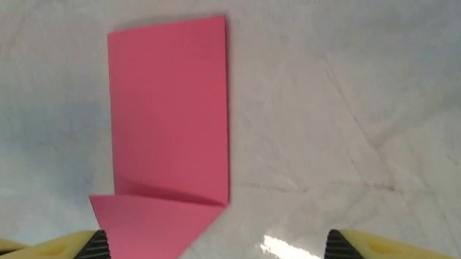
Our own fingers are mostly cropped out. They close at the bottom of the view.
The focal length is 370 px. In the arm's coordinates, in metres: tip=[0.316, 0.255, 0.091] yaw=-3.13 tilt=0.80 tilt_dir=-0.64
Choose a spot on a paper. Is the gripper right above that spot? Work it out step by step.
Paper: pixel (168, 68)
Going straight down, the gripper lands at: (338, 190)
Offset right in the image ~ -0.099 m
Offset up in the image ~ 0.057 m
Image right, in the arm's axes = (cos(yaw), sin(yaw)) = (cos(-3.13), sin(-3.13)) = (-1.000, -0.012)
Image up, in the arm's axes = (-sin(yaw), cos(yaw)) = (0.012, -1.000)
Move = offset right * image right + offset up * image up = -0.099 * (-1.000, -0.012) + 0.057 * (0.012, -1.000) = (0.100, -0.056) m
New position = tip + move = (0.316, 0.255) + (0.100, -0.056) = (0.416, 0.199) m
Distance to move = sqrt(0.100**2 + (-0.056)**2) = 0.115 m
Lined up (within 0.02 m)? 0.115 >= 0.02, so no
